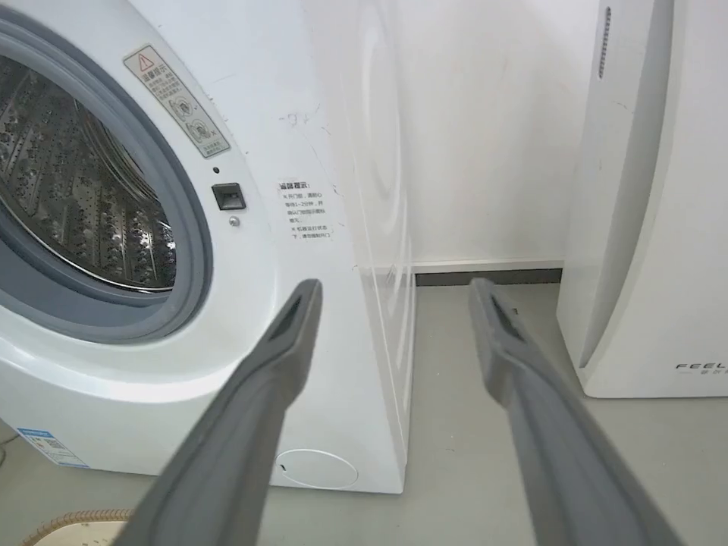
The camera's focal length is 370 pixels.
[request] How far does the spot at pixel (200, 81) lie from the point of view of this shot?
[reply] 0.241 meters
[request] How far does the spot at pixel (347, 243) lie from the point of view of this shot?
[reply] 0.293 meters
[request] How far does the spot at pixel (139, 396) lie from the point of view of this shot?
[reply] 0.481 meters
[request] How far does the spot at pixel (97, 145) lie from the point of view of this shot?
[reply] 0.608 meters
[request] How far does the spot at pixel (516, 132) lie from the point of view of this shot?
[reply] 0.699 meters
